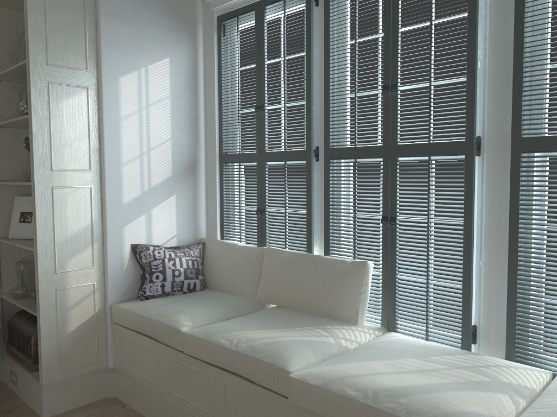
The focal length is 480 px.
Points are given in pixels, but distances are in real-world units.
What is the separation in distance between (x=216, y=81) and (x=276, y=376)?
7.23ft

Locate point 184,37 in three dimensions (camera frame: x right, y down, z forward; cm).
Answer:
(-66, -120, 339)

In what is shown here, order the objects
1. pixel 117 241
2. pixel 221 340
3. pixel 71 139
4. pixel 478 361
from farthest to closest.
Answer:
pixel 117 241 > pixel 71 139 > pixel 221 340 > pixel 478 361

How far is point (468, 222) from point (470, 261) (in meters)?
0.18

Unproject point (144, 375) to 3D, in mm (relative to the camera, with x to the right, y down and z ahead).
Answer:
(-790, 989, 2853)

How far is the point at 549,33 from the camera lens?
1999 mm

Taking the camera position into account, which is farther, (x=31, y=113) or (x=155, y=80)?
(x=155, y=80)

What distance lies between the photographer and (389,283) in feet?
8.23

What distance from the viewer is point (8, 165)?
3.50m

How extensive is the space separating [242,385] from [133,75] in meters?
2.06

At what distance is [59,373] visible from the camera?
290 centimetres

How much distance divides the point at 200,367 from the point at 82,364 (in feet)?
3.31

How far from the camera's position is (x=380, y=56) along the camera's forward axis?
2.49 meters

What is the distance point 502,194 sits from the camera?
7.03 ft

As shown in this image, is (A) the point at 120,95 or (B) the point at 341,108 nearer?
(B) the point at 341,108

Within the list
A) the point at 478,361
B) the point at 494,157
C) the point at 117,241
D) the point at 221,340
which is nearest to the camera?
the point at 478,361

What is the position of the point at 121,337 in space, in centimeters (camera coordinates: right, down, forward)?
(-98, 81, 302)

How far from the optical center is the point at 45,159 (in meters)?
2.79

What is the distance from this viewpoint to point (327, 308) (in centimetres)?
261

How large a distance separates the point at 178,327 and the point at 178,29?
204 centimetres

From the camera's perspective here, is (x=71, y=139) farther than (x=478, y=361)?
Yes

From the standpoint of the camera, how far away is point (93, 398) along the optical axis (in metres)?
3.05

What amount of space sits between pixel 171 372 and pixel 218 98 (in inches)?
73.0
